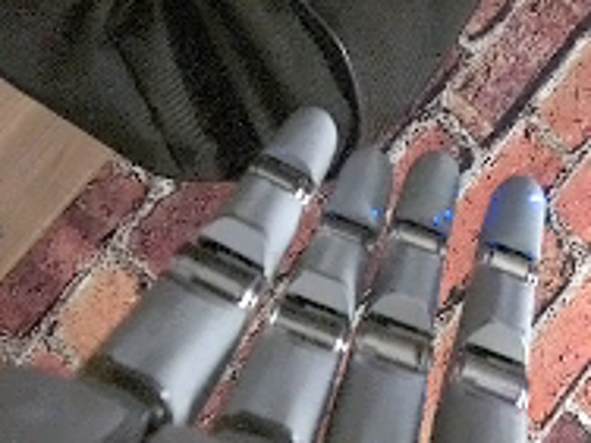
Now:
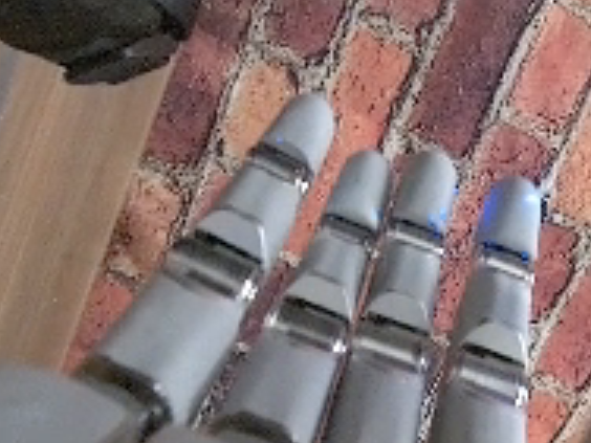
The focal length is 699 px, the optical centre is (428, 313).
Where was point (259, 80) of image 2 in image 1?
[109, 280]
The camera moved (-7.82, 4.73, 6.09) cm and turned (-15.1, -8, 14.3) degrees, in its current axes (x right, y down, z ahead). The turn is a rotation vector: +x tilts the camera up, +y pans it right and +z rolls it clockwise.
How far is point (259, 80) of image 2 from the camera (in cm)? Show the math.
Same point in image 1: (109, 280)
Lens distortion: small, but non-square pixels can throw off triangulation
Estimated depth ≈ 59.3 cm
